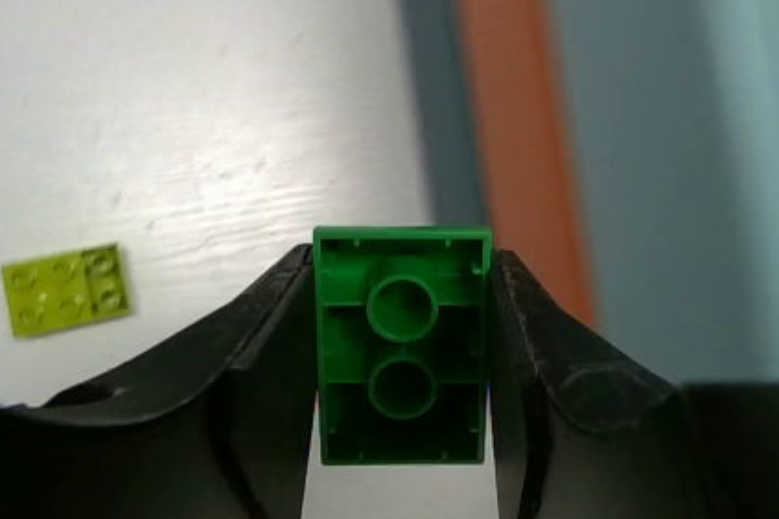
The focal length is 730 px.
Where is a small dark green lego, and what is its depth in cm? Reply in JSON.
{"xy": [398, 291], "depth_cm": 13.7}
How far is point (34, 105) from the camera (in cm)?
31.6
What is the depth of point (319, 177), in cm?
34.7
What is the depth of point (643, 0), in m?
0.181
